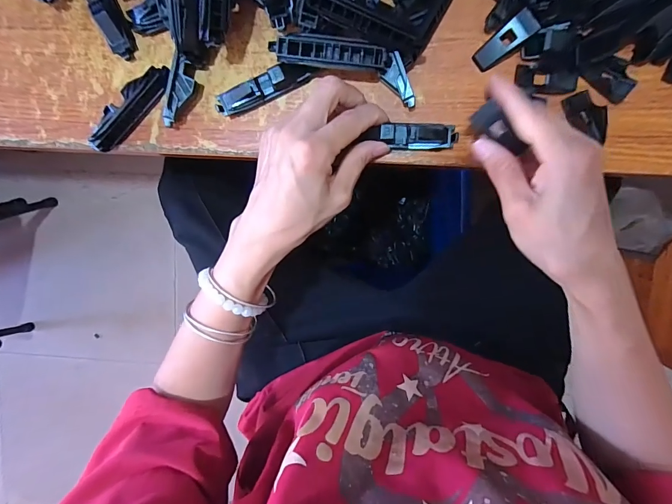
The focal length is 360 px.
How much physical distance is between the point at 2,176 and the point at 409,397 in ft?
3.611

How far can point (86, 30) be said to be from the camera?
0.267 meters

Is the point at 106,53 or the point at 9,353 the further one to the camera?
the point at 9,353

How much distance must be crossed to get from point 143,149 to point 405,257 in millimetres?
573

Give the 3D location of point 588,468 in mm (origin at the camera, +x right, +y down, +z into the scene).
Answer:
(160, 137, 237)

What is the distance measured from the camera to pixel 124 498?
204mm

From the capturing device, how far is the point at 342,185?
0.247m

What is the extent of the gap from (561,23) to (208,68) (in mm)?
255

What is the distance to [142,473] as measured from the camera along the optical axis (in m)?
0.224

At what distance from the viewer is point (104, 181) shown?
87.8 centimetres

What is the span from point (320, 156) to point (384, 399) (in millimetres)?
187

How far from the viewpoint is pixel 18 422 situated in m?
1.025

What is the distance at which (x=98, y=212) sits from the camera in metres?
0.903

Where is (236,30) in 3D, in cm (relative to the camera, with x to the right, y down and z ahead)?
(-7.6, -16.9, 26.6)

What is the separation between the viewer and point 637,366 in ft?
0.771

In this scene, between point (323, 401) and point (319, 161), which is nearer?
point (319, 161)

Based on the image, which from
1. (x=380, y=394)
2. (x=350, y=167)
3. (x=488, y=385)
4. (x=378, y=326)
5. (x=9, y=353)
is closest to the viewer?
(x=350, y=167)

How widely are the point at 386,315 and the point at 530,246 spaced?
0.229 metres

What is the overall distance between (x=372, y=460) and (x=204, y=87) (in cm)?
29.2

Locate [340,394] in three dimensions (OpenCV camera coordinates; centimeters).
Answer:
(0.3, 10.1, 25.8)

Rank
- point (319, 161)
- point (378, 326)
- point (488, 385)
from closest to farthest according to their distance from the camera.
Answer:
point (319, 161) → point (488, 385) → point (378, 326)

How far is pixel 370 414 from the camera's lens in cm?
26.1

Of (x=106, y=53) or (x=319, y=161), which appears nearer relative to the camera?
(x=319, y=161)
